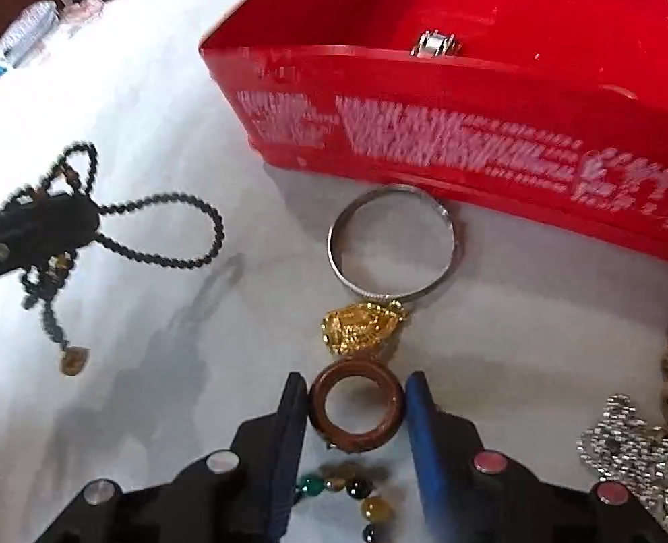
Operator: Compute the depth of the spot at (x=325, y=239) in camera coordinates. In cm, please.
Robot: 16.2
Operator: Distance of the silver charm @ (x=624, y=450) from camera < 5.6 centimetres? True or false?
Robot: False.
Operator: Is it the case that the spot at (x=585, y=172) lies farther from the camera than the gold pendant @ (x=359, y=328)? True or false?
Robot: False.
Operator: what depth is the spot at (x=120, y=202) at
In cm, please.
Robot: 20.9
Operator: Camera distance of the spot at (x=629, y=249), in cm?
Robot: 12.6
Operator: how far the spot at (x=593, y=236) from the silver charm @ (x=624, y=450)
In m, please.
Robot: 0.077
